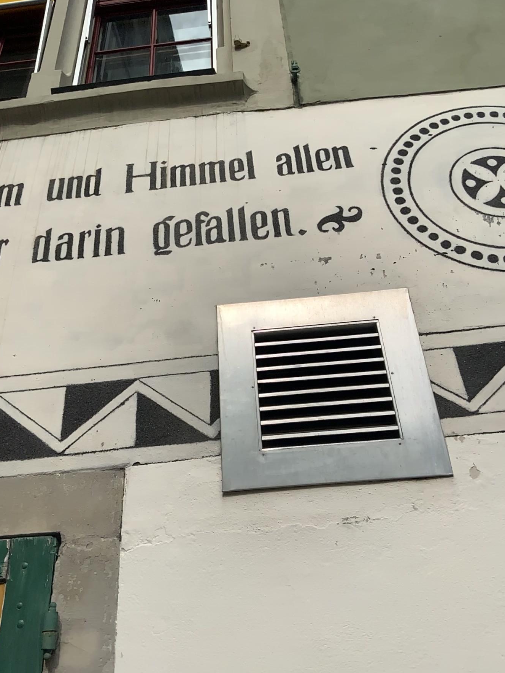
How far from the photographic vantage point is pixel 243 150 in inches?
83.9

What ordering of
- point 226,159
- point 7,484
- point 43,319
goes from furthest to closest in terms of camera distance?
point 226,159 → point 43,319 → point 7,484

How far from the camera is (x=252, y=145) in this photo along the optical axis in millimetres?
2145

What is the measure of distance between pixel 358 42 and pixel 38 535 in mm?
2106

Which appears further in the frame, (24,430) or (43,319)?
(43,319)

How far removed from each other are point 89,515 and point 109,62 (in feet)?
7.73

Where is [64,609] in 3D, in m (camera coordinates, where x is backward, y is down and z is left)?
(-1.40, 0.63, 0.43)

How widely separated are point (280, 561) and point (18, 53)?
9.63 feet

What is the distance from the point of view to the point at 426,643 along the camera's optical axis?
1.30 metres

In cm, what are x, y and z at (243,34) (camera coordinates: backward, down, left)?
(-252, -126, 4)

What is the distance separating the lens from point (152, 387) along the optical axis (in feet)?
5.46

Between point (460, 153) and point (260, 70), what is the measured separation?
2.80 ft

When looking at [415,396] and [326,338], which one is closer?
[415,396]

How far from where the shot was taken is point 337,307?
1.74 metres

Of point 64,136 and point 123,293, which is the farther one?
point 64,136

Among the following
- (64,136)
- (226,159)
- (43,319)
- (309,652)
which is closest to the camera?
(309,652)

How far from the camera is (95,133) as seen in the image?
2.26m

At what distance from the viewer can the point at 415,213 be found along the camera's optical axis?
6.29 ft

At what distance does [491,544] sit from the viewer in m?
1.38

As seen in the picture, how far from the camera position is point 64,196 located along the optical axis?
2081mm

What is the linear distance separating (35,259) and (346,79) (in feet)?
4.34

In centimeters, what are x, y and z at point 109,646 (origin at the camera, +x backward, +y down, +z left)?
(-135, 68, 31)

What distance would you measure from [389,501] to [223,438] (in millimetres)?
431
